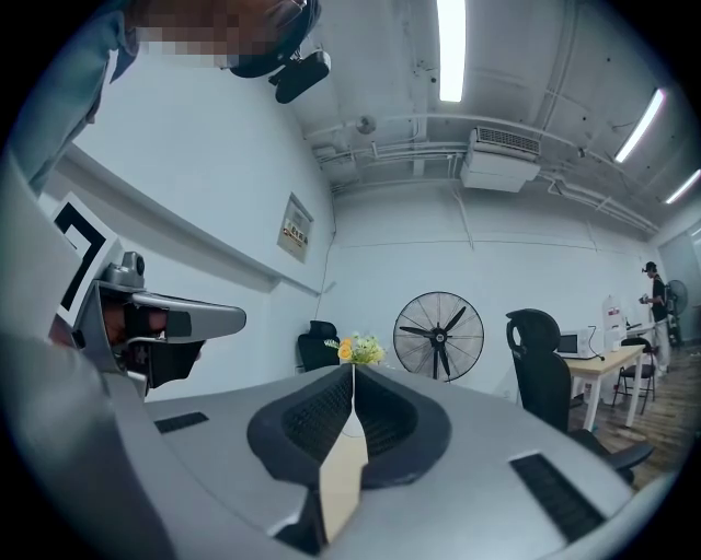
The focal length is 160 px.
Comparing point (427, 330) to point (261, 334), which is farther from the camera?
point (427, 330)

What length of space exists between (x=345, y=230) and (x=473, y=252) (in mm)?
1668

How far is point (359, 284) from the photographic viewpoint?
1950 millimetres

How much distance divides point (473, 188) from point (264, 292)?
9.712ft

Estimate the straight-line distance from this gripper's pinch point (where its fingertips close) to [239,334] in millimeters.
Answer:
1236

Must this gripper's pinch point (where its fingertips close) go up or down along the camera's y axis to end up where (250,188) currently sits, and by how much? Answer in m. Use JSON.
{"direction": "up", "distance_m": 0.670}

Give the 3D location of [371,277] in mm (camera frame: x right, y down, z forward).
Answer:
(210, -49, 1942)

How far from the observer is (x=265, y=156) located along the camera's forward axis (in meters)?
0.992

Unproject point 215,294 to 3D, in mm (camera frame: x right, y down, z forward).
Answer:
(-852, 82, 839)

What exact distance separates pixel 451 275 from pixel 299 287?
5.440 ft

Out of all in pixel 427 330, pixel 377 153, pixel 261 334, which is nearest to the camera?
pixel 261 334

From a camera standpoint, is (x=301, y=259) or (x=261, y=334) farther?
(x=301, y=259)

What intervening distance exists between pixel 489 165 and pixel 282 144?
88.54 inches

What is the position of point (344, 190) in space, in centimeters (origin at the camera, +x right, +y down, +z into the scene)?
(-14.6, -136.9, 230.8)

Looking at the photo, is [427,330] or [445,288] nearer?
[427,330]

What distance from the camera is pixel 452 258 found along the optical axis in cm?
176.7

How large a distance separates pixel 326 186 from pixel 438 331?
2.216m

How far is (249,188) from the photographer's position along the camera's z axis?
89.9 centimetres

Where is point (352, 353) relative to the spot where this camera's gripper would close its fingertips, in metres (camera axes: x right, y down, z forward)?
(0.001, 0.164, 0.364)

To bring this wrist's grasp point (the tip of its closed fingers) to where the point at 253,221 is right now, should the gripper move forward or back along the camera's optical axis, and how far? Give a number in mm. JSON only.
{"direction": "forward", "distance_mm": 857}

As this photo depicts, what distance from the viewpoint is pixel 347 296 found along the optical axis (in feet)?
6.377

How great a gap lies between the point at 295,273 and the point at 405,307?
3.385ft

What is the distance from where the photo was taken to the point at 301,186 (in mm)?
1501

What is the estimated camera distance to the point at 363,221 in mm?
2189

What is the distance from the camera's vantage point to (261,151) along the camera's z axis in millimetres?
942

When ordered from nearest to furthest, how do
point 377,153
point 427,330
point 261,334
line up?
point 261,334
point 427,330
point 377,153

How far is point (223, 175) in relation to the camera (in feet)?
2.308
